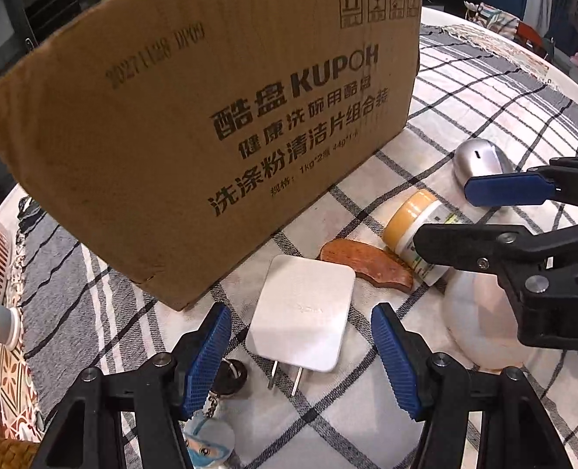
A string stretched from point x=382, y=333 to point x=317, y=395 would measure 0.050 m.
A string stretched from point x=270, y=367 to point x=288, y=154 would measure 0.109 m.
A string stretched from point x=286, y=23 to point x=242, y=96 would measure 0.033 m.
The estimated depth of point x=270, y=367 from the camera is 0.128 m.
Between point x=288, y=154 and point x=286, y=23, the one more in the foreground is point x=286, y=23.
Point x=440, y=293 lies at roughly 0.135 m from the camera.
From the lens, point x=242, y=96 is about 0.088 m away.
